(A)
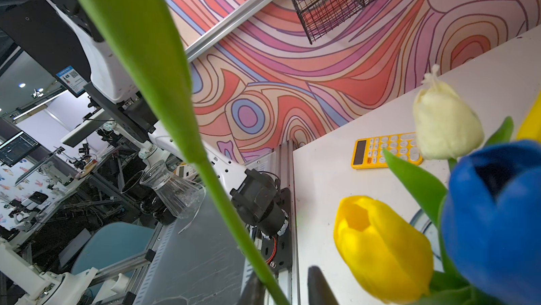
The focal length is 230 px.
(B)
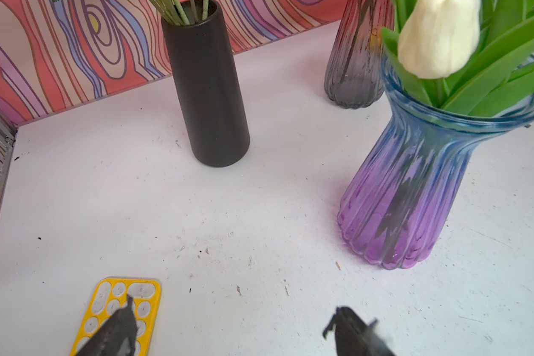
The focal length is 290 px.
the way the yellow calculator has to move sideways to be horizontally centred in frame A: left.
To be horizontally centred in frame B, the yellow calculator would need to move right.
